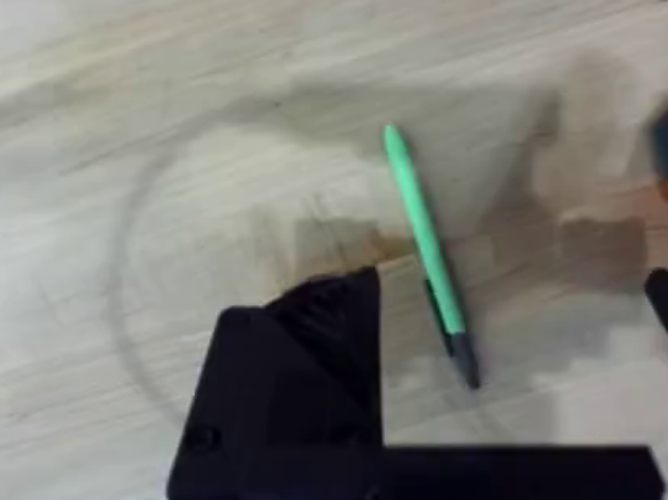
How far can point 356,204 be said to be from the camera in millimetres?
308

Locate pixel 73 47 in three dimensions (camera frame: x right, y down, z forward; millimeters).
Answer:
(-131, -103, 308)

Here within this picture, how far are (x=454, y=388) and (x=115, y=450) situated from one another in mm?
187

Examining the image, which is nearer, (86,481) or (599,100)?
(599,100)

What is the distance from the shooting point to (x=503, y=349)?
313 mm

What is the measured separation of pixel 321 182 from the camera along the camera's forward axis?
308mm

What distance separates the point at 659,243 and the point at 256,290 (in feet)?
0.713

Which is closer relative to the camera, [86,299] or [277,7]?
[277,7]

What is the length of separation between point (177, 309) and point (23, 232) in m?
0.088

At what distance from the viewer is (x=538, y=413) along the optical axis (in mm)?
316

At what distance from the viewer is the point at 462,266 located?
1.013 ft

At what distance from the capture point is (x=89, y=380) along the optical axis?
1.070 feet

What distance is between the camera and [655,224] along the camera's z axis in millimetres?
301

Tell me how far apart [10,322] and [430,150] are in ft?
0.784

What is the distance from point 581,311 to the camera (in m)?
0.308

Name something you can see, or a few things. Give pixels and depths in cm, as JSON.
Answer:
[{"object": "green pen", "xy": [420, 243], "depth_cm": 30.1}]

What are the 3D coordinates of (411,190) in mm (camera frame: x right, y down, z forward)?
(40, -31, 298)
